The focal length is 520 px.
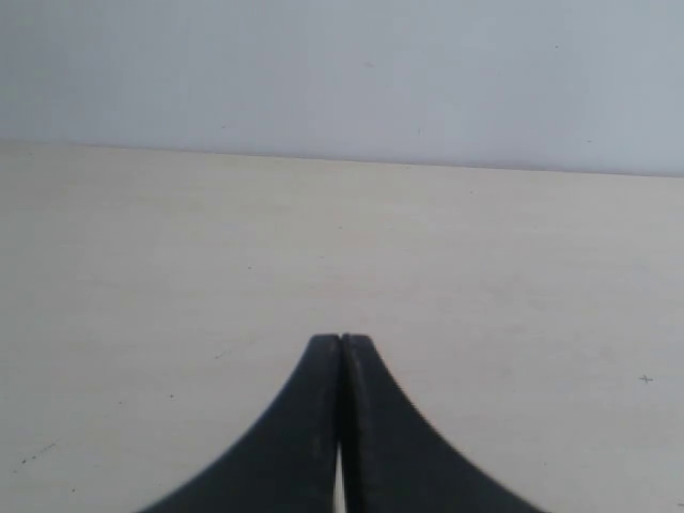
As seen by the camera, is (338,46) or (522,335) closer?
(522,335)

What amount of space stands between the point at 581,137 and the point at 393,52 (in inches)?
11.96

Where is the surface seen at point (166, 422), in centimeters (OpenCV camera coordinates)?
(-10.5, 11.5, 32.0)

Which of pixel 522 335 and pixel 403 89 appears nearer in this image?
pixel 522 335

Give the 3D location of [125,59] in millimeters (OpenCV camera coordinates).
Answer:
(-239, -192, 588)

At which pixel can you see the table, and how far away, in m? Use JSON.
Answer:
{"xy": [161, 268], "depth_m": 0.448}

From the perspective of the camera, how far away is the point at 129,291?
0.418 meters

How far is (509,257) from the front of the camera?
0.529m

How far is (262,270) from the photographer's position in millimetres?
462

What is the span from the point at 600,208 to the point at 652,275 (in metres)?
0.141

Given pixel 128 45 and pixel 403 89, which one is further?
pixel 403 89

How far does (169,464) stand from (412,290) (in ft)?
0.797

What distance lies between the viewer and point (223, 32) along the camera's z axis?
58.6 centimetres

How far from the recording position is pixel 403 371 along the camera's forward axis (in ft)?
1.240

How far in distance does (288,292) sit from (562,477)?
23.5 centimetres

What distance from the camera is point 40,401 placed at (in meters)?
0.323

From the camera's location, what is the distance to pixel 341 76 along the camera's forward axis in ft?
2.080

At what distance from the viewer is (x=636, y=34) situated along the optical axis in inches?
25.98
